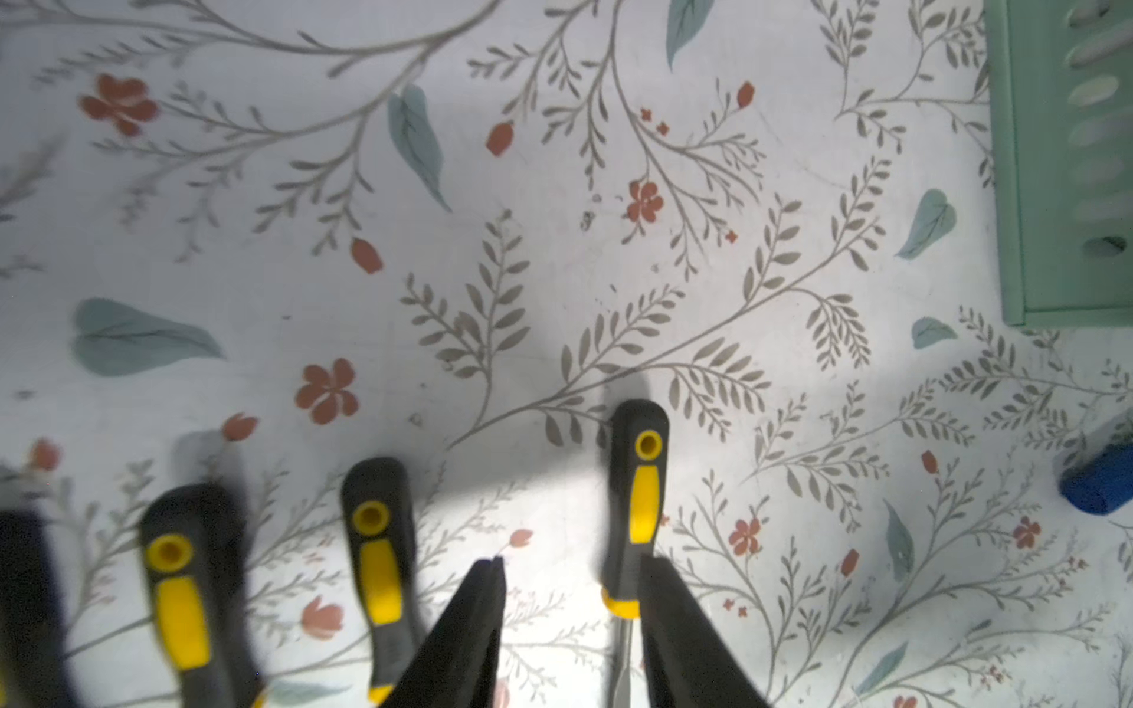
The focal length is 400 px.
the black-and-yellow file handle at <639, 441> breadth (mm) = 14
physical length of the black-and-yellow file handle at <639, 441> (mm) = 64
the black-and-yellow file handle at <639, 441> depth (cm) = 11.2
